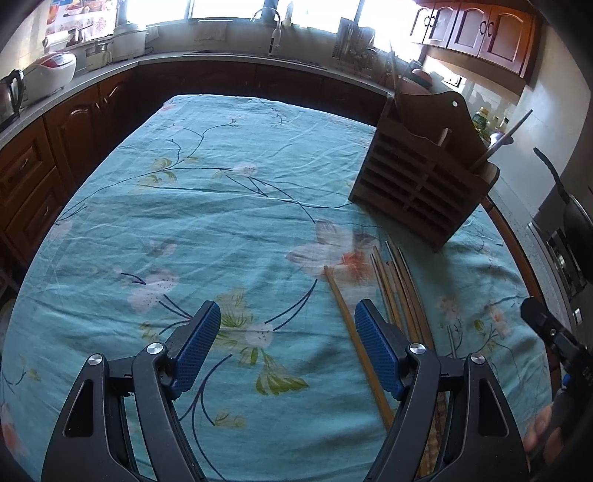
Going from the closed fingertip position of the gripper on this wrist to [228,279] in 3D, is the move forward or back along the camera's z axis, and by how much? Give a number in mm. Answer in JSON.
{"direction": "forward", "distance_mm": 45}

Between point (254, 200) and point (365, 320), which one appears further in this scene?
point (254, 200)

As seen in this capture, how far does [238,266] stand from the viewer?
184 millimetres

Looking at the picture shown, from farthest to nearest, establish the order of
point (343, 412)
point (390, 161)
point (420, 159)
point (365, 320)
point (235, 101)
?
point (235, 101)
point (390, 161)
point (420, 159)
point (343, 412)
point (365, 320)

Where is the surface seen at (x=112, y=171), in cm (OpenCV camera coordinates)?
(-22.7, -9.5, 22.6)

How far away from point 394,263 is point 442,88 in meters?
1.79

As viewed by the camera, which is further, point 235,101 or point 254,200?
point 235,101

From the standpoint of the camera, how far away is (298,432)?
0.363 feet

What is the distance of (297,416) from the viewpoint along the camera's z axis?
0.389ft

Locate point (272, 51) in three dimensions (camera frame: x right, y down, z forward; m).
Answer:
(-0.085, -1.265, 1.117)

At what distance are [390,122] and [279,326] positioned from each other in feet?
0.71

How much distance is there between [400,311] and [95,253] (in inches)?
11.31

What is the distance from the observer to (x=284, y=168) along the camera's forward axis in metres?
0.29

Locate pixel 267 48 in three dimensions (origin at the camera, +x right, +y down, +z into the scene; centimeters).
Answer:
(-12.5, -132.4, 113.5)

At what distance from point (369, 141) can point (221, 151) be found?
0.32 m

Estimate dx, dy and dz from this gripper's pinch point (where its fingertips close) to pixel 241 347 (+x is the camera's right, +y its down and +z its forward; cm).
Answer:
(-3.0, 3.6, 1.2)

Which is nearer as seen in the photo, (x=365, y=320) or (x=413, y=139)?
(x=365, y=320)

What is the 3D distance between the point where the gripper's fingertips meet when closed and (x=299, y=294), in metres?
0.05

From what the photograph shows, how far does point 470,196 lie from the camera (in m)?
0.19

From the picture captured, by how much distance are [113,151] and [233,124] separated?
0.689ft

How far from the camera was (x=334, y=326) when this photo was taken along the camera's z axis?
166mm

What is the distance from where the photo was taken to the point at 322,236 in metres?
0.23

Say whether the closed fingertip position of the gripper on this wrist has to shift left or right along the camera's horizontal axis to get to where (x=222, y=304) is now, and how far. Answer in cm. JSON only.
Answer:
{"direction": "left", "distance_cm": 4.6}

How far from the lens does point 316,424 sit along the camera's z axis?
4.57 inches

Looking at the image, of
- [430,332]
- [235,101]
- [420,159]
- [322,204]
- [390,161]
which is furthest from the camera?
[235,101]

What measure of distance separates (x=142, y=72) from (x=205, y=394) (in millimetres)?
1486

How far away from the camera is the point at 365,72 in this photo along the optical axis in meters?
1.18
